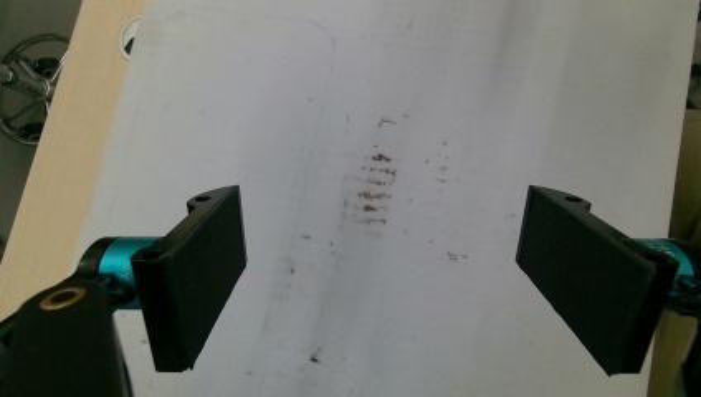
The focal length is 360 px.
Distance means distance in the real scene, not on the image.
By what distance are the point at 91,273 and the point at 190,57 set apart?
1.063 feet

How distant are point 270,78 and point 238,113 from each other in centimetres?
4.4

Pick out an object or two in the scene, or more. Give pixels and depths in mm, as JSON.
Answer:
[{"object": "smudges", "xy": [376, 186], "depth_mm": 313}]

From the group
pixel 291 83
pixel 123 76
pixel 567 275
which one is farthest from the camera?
pixel 123 76

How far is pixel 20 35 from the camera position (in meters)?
1.051

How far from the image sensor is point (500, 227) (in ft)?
0.981

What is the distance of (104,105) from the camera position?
36.6 cm

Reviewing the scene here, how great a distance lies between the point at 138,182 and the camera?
0.336 m

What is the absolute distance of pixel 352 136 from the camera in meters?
0.320

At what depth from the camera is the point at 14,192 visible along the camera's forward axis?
3.497 feet

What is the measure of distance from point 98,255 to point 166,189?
0.280m

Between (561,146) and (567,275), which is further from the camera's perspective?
(561,146)

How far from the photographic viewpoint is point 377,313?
0.301 meters

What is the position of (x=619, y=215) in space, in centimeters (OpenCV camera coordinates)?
(21.9, 1.4, 29.0)

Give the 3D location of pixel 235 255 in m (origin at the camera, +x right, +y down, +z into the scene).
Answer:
(-0.034, 0.017, 0.106)

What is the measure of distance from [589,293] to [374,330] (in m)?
0.239

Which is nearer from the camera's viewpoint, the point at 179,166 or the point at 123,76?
the point at 179,166

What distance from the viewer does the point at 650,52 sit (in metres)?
0.301
